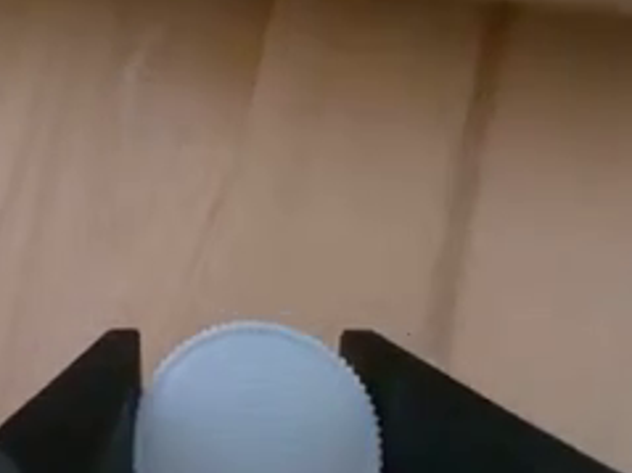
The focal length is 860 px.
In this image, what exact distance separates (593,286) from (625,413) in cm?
2.7

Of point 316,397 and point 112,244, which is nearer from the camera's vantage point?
point 316,397

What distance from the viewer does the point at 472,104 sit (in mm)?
201

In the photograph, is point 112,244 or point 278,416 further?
point 112,244

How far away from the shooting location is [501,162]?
0.650ft

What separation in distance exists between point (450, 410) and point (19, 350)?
0.392 ft

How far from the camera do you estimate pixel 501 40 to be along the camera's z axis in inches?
8.06

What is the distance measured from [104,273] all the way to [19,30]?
6.2cm

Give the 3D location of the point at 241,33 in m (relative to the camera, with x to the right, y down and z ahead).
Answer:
(-0.018, -0.047, 0.198)

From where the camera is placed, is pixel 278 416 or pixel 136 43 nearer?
pixel 278 416

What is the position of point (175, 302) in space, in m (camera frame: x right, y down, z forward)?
(-0.030, 0.014, 0.182)

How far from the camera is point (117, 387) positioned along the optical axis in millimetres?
85

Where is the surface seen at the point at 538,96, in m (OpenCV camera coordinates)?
(0.048, -0.031, 0.203)

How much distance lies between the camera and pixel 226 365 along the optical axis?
87 millimetres

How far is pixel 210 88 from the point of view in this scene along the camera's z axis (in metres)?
0.19

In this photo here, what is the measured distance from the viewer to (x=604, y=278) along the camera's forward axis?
0.641 ft

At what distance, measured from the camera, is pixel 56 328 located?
178 millimetres

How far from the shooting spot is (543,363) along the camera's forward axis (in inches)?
7.47

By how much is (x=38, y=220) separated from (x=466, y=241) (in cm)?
9.3

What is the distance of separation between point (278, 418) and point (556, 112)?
0.14 m

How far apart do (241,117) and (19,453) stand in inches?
5.22
